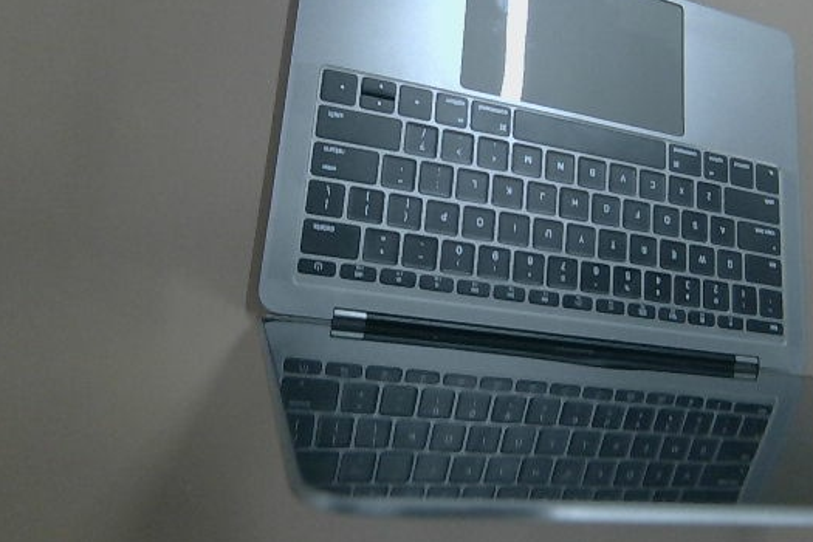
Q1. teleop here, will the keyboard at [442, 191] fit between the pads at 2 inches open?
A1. No

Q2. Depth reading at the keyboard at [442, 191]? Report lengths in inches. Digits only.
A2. 13.9

